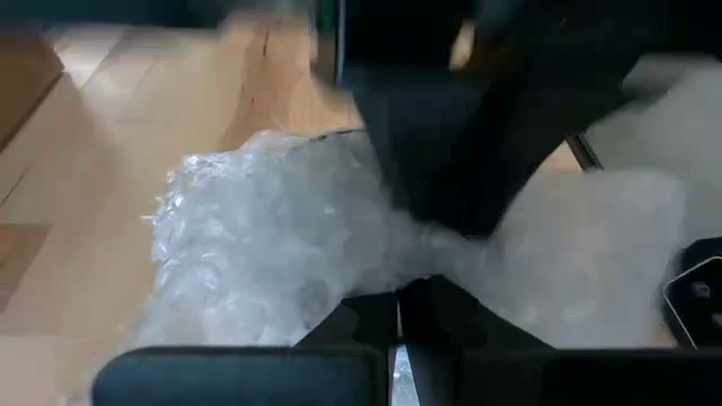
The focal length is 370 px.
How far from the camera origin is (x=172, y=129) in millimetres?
291

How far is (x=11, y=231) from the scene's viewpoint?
22.3cm

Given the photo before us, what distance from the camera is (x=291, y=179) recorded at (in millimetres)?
99

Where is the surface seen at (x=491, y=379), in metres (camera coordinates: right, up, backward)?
(0.016, -0.022, -0.047)

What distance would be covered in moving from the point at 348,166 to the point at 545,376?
0.070 meters

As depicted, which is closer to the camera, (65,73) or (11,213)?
(11,213)

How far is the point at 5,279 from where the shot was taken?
0.672 ft

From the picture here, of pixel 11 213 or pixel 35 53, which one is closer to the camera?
pixel 11 213

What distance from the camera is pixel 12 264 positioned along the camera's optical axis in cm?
21.0

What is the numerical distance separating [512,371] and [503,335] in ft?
0.067

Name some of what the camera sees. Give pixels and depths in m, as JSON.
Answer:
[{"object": "bubble wrap", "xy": [271, 248], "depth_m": 0.098}]

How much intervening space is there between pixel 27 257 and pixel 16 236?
0.80 inches

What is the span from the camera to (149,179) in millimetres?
257

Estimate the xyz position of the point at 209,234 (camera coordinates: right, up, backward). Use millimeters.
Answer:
(-44, -8, -103)

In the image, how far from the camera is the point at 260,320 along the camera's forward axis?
9.6cm

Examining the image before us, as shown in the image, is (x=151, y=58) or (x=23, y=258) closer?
(x=23, y=258)

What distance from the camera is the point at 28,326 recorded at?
190 mm

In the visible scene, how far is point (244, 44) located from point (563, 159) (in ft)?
1.066
